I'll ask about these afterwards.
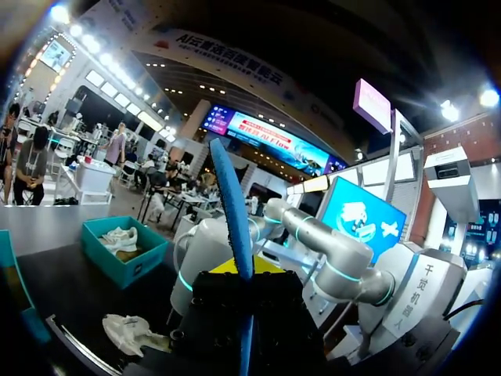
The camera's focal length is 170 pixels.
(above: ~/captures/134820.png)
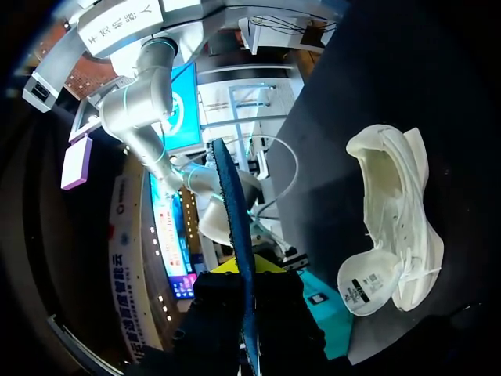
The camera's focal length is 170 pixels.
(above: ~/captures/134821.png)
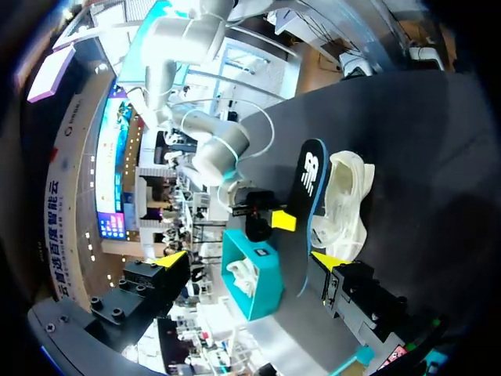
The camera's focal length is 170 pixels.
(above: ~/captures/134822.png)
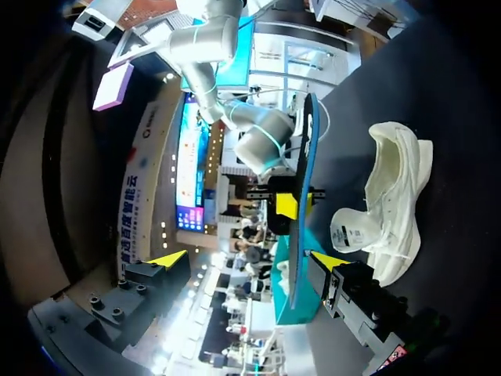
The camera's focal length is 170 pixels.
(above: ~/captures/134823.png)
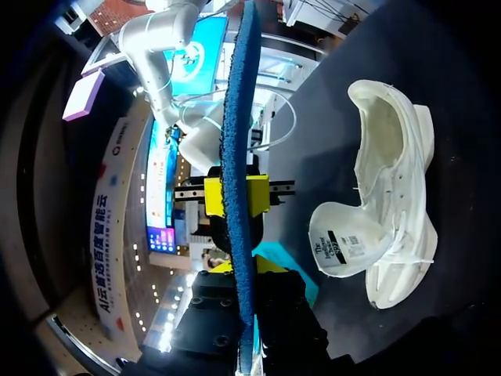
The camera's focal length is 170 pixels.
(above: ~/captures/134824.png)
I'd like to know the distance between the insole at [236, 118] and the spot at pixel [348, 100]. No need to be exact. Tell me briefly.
0.4 meters or so.

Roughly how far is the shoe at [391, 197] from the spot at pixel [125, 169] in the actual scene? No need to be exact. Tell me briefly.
roughly 6.9 meters

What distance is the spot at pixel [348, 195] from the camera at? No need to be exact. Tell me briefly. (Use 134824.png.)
Approximately 0.3 meters.

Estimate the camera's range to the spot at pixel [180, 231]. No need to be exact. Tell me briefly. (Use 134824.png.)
I'd estimate 6.5 meters.

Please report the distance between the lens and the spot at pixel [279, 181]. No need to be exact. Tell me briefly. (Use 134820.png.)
I'd estimate 6.3 meters.

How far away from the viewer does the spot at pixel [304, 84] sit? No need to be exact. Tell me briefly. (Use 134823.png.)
The depth is 3.2 meters.

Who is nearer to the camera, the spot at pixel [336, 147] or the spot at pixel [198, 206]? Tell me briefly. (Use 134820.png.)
The spot at pixel [198, 206] is closer.

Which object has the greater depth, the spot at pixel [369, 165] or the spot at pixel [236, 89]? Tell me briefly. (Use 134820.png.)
The more distant is the spot at pixel [236, 89].

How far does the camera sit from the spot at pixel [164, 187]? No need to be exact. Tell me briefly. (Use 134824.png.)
Around 6.4 meters.

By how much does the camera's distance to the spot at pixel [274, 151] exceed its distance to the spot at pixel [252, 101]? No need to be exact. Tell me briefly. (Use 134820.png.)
by 0.9 meters

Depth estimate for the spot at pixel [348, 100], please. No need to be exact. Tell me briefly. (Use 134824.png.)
Around 0.3 meters.

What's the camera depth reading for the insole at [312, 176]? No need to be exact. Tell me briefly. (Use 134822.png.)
The insole at [312, 176] sits about 0.2 meters away.

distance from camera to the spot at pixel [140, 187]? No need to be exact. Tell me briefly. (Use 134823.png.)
The spot at pixel [140, 187] sits about 5.5 meters away.

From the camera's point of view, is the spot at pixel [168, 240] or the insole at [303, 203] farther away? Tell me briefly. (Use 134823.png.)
The spot at pixel [168, 240].

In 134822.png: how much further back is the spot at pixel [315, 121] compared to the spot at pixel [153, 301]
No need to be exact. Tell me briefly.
About 0.4 meters.

